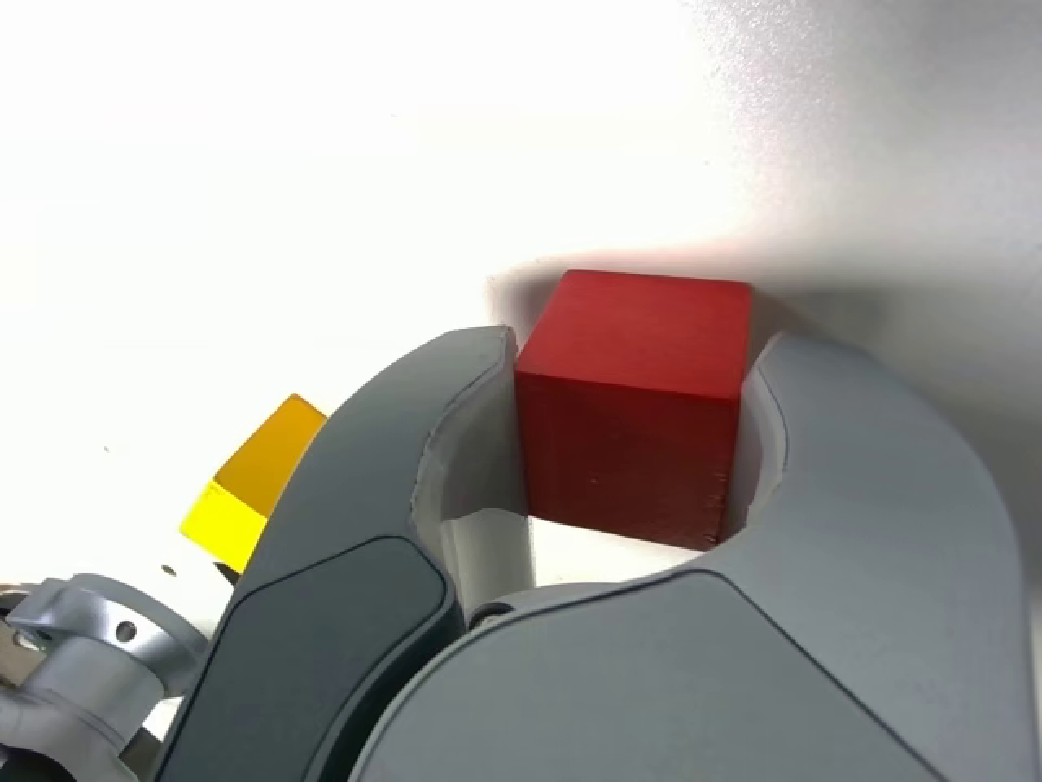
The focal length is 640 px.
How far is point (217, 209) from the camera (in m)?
0.17
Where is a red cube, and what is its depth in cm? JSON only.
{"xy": [630, 365], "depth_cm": 10.8}
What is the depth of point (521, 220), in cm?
14.1
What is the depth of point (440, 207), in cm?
14.5
